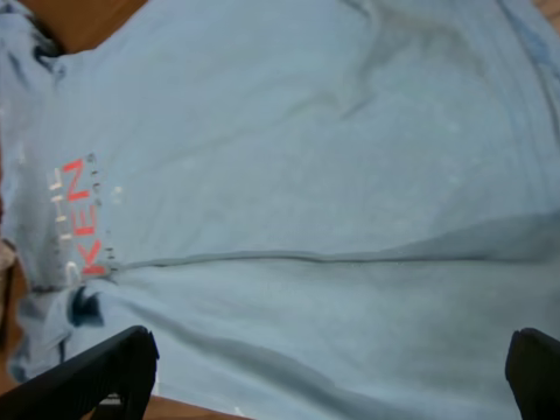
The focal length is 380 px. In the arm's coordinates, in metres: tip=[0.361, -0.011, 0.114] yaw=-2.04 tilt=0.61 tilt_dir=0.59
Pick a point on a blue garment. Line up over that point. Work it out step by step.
Blue garment: pixel (315, 188)
Going straight down, the gripper lands at: (455, 247)
Offset right in the picture: about -0.090 m
Offset up in the picture: about 0.026 m
Picture right, in the arm's axes = (cos(yaw), sin(yaw)) = (cos(-2.04), sin(-2.04)) = (-0.452, -0.892)
Picture up, in the arm's axes = (-sin(yaw), cos(yaw)) = (0.892, -0.452)
Move = offset right * picture right + offset up * picture up = -0.090 * (-0.452, -0.892) + 0.026 * (0.892, -0.452) = (0.064, 0.069) m
Target = tip + move = (0.361, -0.011) + (0.064, 0.069) = (0.425, 0.058) m
Distance to move = sqrt(0.064^2 + 0.069^2) = 0.094 m
Lined up to begin with (within 0.02 m)? 0.094 >= 0.02, so no
